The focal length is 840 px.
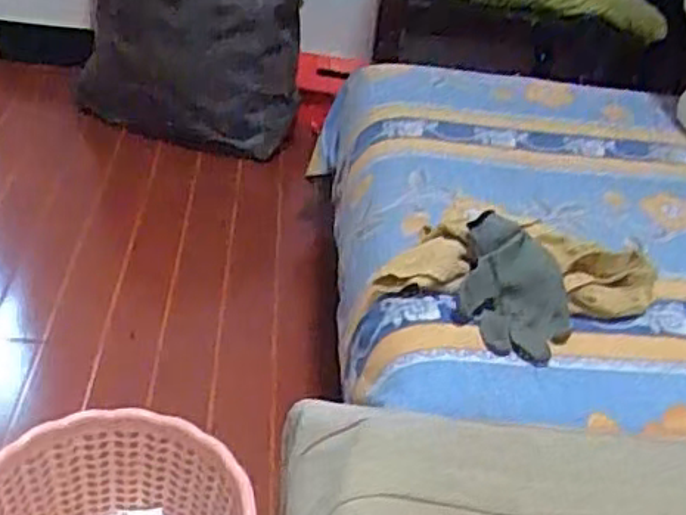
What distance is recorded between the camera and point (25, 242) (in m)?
1.968

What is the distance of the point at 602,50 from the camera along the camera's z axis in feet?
5.613

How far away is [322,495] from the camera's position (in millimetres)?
655

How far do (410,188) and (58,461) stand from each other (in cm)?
56.4

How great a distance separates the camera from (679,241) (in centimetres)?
107.2

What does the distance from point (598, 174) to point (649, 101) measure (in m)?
0.273

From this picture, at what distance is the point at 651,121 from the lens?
4.323 feet

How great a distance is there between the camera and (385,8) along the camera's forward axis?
69.99 inches

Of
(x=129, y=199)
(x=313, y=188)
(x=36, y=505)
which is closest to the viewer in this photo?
(x=36, y=505)

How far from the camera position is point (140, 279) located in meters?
1.752

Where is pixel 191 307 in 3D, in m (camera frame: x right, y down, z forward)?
(-0.316, 0.104, 1.720)

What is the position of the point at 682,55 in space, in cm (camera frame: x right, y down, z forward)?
(66.1, -39.3, 170.5)

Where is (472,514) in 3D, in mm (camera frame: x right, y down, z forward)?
(101, 200, 646)

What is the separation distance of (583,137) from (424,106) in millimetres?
236

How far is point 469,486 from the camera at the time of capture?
662 millimetres

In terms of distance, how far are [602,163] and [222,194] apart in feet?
2.617

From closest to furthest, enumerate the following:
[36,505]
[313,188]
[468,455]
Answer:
[468,455] < [36,505] < [313,188]

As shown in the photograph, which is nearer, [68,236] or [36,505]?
[36,505]

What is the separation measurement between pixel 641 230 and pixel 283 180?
0.781 m

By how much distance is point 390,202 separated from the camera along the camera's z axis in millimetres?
1117

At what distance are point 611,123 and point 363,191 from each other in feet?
1.345

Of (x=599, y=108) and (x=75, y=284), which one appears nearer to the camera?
(x=599, y=108)

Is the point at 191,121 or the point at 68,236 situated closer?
the point at 191,121
